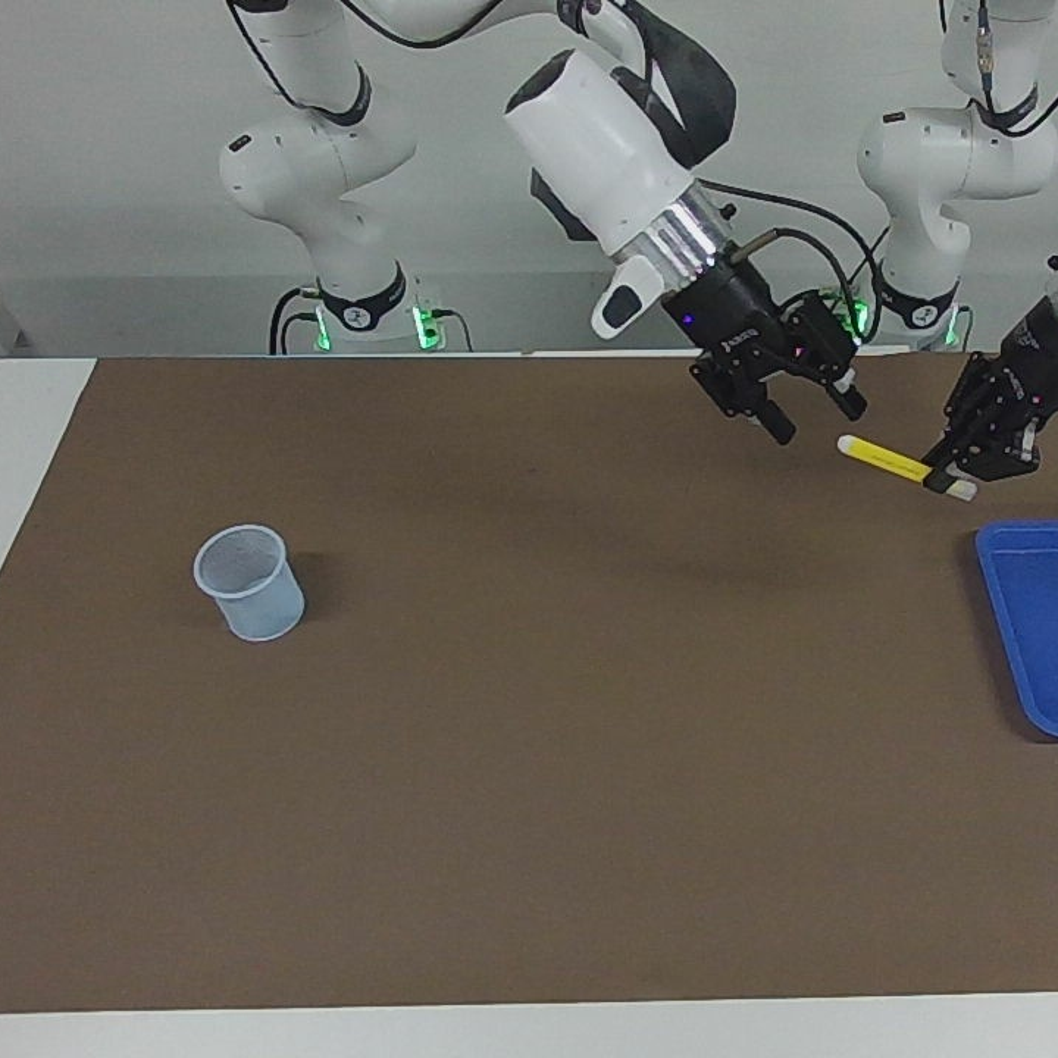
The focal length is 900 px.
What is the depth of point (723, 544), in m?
1.064
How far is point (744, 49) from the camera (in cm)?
154.0
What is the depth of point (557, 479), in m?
1.113
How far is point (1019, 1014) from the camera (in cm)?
77.6
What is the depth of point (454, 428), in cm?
116.3
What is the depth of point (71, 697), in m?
0.936
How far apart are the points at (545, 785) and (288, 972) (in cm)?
27.2
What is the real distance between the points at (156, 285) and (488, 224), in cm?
71.7
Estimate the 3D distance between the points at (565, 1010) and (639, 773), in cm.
22.0
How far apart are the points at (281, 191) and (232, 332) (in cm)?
102.9
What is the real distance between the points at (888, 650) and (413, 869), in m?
0.536
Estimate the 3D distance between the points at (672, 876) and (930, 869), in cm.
24.5
